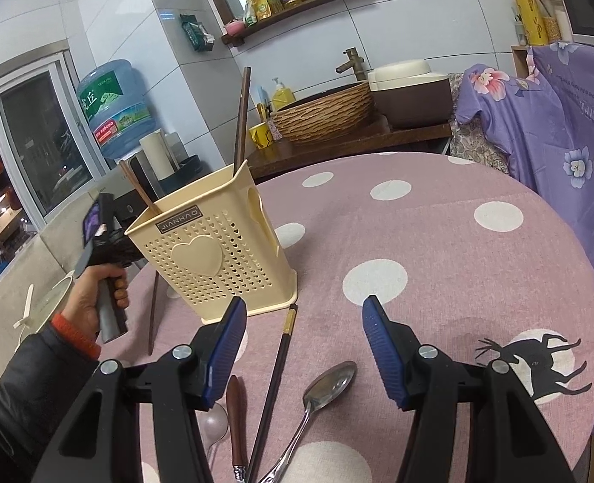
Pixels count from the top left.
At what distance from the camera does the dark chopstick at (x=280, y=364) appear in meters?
The camera is 0.225 m from the dark chopstick at (x=280, y=364).
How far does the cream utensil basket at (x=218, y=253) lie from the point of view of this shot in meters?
Depth: 0.246 m.
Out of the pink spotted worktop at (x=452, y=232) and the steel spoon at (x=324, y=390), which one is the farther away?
The pink spotted worktop, it's more distant.
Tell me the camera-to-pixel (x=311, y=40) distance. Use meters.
Roughly 0.895 m from the viewpoint.
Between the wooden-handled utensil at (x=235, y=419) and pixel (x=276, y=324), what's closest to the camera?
I'd say the wooden-handled utensil at (x=235, y=419).
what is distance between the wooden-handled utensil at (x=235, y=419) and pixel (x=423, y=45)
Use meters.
They're about 1.269 m apart.
